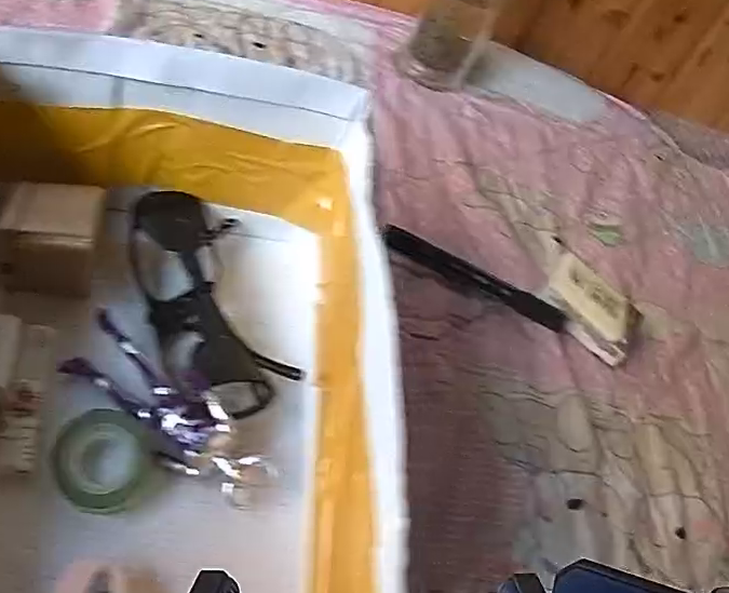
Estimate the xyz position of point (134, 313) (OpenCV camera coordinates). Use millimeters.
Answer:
(-125, 7, 347)

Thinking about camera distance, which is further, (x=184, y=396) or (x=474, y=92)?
(x=474, y=92)

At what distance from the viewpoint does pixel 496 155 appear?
57.0cm

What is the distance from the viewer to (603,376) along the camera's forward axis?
0.437 m

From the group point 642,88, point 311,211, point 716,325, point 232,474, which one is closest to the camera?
point 232,474

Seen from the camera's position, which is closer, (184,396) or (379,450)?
(379,450)

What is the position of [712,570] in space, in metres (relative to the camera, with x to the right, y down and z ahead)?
(0.229, 0.170, 0.362)

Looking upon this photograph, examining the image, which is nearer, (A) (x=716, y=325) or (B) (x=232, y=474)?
(B) (x=232, y=474)

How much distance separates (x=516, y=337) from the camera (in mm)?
433

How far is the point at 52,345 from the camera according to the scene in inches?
12.58

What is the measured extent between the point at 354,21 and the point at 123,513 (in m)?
0.522

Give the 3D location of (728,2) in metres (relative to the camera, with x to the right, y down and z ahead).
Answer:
(0.389, -0.340, 0.599)

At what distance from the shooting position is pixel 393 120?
55.2cm

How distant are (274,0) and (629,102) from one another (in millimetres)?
410

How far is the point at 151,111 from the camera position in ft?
1.110

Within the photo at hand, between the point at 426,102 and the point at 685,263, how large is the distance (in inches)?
11.08

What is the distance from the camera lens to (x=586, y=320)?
1.420 feet

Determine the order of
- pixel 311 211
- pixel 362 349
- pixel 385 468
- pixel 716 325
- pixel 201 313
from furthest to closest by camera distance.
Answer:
pixel 716 325 > pixel 311 211 > pixel 201 313 > pixel 362 349 > pixel 385 468

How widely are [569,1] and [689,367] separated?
1.303 ft

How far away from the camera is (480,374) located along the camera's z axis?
0.401 m

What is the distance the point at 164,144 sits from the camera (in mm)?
356

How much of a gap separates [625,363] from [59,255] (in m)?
0.378

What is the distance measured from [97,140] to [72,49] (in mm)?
61
